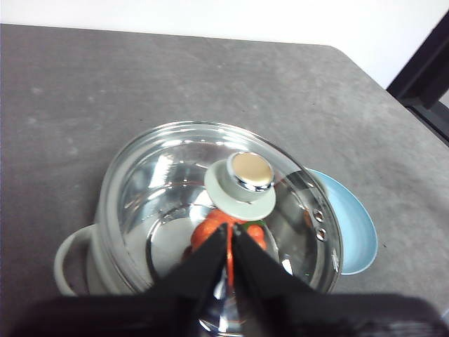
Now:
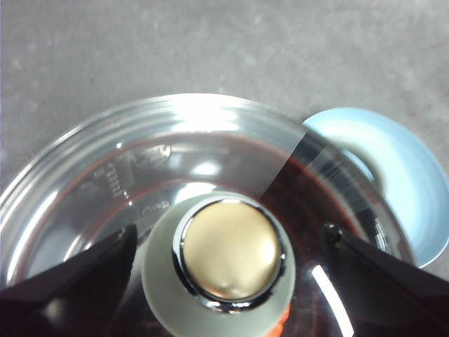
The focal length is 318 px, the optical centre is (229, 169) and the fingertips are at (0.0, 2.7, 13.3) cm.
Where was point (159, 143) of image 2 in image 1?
[200, 147]
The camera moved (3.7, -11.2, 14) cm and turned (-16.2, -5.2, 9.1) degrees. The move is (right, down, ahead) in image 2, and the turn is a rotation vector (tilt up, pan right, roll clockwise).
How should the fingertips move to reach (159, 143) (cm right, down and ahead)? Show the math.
Same point in image 1: (200, 147)
Lens distortion: small
Without the rotation = (200, 147) rotated by (16.2, 5.2, -9.1) degrees = (217, 56)
Shift in y = 56 - 143 = -87 px
Pixels from centre = 56 - 169 = -113 px
Depth = (focal length × move down - pixels from centre × move ahead) / shift = (318 × (-11.2) - (-113) × 14) / (-87) = (-3561.6 - (-1582)) / (-87) = -1979.6 / (-87) = 22.8 cm
Right of the camera = (x - centre x) × depth / focal length = (159 - 229) × 22.8 / 318 = -5.0 cm
Down from the camera = (y - centre y) × depth / focal length = (143 - 169) × 22.8 / 318 = -1.9 cm
From the fingertips = (right, down, depth) - fingertips = (-5.0, -1.9, 22.8) - (0.0, 2.7, 13.3) = (-5.0, -4.6, 9.5) cm
Is that point where the fingertips would close? no
